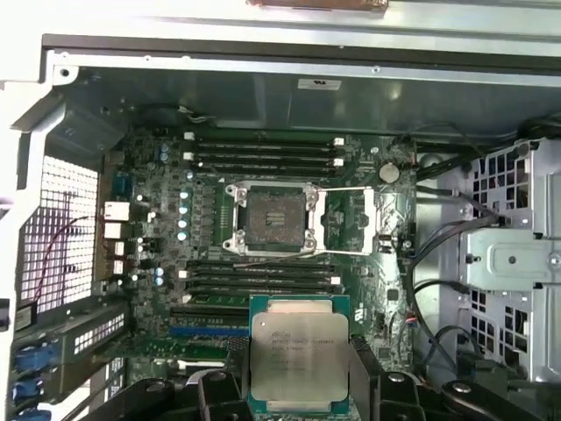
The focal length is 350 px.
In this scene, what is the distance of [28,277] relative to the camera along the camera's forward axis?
0.227m

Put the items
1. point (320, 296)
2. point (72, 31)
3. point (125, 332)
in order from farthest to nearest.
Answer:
point (125, 332) → point (72, 31) → point (320, 296)

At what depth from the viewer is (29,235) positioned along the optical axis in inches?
8.89

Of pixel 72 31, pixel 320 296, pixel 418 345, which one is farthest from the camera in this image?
pixel 418 345

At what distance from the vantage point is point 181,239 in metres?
0.341

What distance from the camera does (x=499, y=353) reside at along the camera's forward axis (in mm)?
311

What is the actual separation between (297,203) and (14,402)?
26.4 cm

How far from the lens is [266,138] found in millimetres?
355

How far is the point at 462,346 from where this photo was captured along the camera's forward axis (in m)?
0.360

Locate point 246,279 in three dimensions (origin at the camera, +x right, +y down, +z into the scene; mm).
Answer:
(-32, 65, 348)

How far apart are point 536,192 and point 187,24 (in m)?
0.381

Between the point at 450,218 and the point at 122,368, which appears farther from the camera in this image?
the point at 450,218

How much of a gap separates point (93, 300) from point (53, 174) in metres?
0.120

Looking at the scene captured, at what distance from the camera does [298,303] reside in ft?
0.524

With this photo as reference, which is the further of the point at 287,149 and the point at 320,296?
the point at 287,149

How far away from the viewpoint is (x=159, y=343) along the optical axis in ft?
1.024

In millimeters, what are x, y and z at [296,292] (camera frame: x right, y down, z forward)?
(18, 78, 345)

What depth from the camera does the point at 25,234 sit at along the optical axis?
0.730ft

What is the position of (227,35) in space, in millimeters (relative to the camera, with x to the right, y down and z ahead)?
(-57, -199, 385)

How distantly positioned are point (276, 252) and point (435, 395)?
0.811ft

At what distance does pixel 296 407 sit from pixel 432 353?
24.8 cm

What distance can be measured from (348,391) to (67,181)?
9.84 inches

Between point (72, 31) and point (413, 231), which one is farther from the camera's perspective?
point (413, 231)
